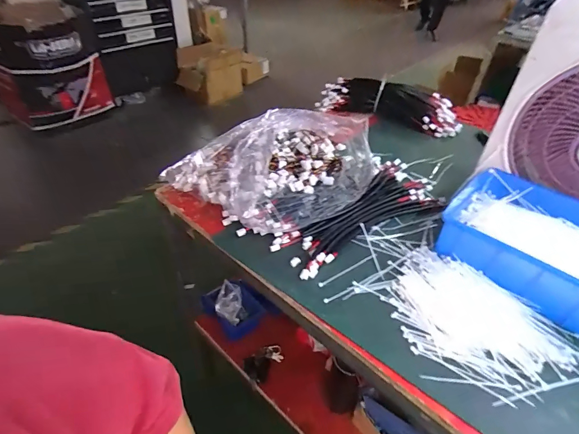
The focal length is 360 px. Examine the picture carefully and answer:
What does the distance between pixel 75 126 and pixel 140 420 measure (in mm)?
2467

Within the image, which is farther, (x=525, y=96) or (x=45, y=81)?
(x=45, y=81)

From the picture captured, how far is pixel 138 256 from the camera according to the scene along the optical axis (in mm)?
1508

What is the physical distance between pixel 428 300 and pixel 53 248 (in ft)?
5.217

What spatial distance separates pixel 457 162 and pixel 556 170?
246mm

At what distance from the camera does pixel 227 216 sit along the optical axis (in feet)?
2.078

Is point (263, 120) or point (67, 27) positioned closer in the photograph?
point (263, 120)

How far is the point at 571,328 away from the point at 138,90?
269.0 centimetres

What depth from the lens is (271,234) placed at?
0.595 metres

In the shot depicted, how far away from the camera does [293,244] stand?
58.9cm

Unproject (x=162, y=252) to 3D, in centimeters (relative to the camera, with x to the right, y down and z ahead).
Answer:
(-52.5, 14.7, 148.4)

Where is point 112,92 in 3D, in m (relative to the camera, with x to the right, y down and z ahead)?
(-1.173, -0.826, 2.388)

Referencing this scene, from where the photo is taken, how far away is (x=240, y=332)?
0.905 m

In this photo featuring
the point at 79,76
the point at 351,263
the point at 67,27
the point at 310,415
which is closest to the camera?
the point at 351,263

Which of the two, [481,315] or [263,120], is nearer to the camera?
[481,315]

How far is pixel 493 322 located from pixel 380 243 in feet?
0.648

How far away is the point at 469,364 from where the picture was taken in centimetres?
45.2

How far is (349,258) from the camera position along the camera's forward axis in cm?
57.9

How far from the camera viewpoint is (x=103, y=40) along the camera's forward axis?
217.7cm

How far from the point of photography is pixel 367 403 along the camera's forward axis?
0.726 metres

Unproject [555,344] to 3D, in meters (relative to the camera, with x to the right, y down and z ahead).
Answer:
(0.347, 0.166, 0.469)

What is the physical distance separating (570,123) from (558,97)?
0.046m

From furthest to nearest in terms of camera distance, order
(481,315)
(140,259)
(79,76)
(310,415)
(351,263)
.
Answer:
(79,76) > (140,259) > (310,415) > (351,263) > (481,315)
